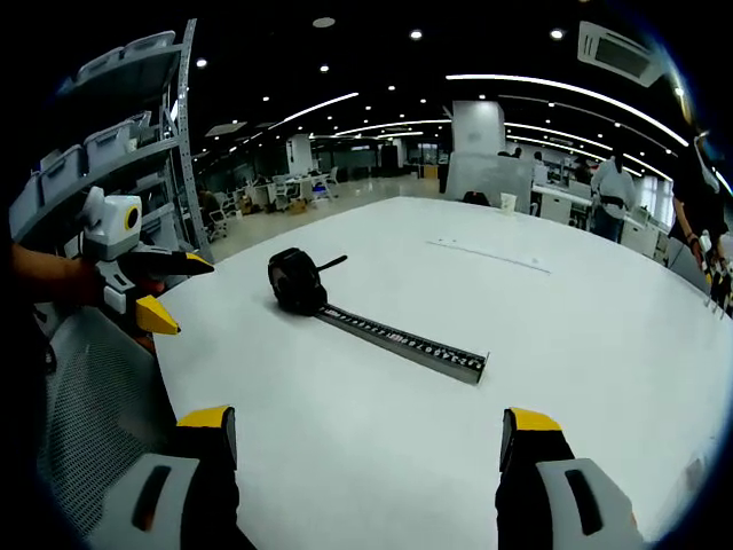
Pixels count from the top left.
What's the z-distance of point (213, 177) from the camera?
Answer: 461 centimetres
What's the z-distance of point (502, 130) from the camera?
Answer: 374 centimetres
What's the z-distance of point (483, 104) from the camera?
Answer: 351 centimetres
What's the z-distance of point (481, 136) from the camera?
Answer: 390 centimetres
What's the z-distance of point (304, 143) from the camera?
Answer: 494 centimetres
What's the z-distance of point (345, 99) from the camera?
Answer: 393 centimetres
